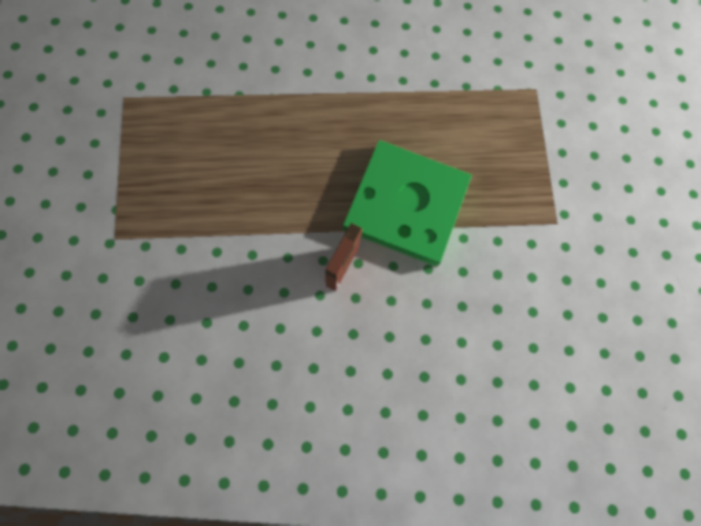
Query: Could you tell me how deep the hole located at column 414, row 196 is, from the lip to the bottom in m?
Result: 0.006 meters.
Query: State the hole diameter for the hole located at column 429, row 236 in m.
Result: 0.019 meters.
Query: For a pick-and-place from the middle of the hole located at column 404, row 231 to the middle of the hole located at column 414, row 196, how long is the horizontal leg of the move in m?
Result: 0.048 meters.
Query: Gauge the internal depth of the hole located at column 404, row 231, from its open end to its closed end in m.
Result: 0.009 meters.
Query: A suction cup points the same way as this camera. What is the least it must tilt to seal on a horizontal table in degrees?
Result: 14 deg.
